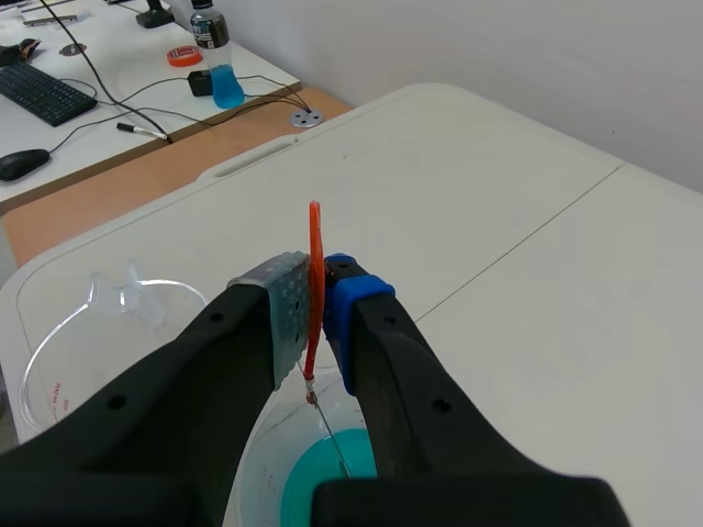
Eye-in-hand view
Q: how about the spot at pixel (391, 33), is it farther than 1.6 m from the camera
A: no
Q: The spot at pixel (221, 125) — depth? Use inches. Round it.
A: ~37 in
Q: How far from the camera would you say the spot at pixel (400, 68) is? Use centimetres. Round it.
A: ~78 cm
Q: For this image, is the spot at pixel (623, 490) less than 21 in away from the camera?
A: yes
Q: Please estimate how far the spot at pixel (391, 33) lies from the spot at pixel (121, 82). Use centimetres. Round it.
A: ~73 cm
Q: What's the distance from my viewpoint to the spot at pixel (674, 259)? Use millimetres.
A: ~357 mm
